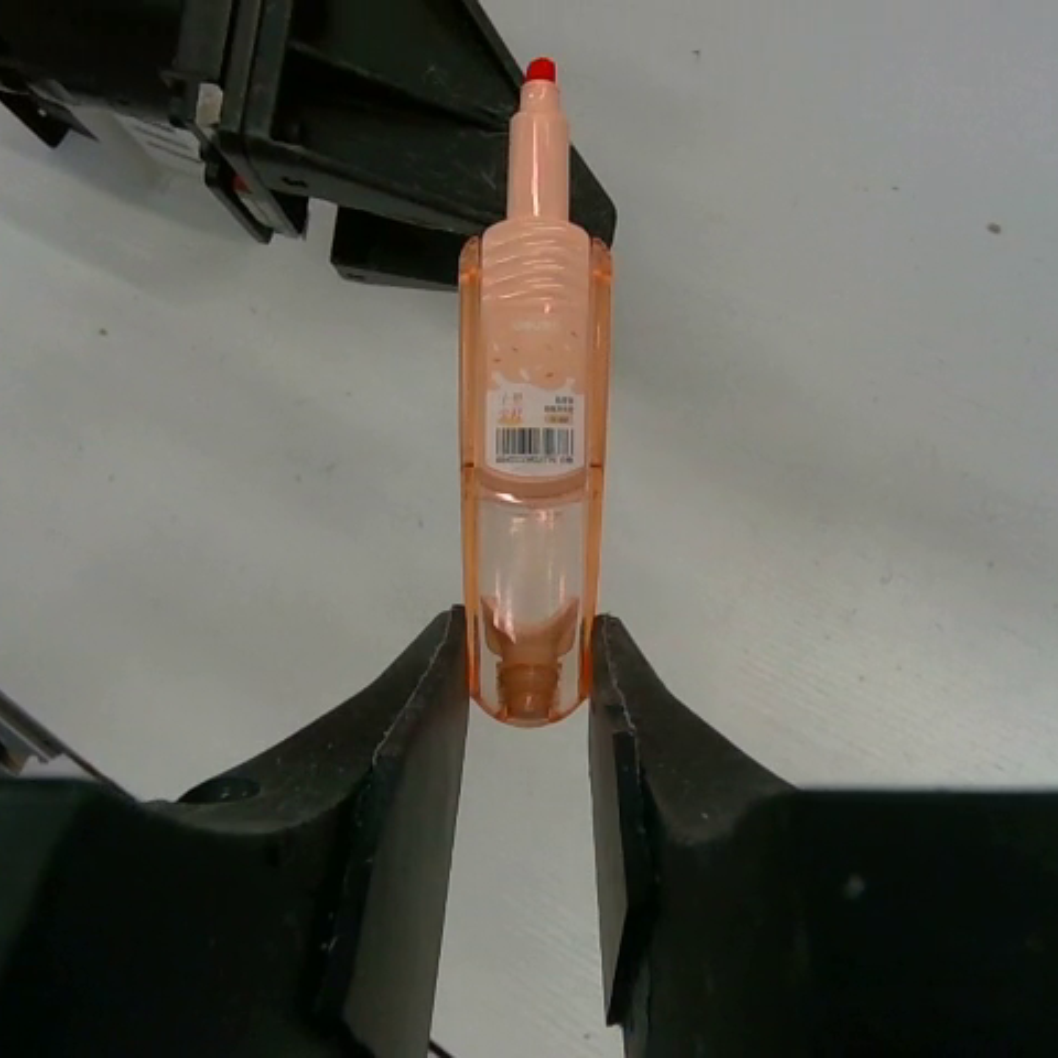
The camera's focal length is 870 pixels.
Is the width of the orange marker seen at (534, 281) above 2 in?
no
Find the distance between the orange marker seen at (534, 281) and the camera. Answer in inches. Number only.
5.7
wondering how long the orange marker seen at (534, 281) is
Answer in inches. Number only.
4.6
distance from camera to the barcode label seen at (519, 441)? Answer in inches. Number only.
5.7
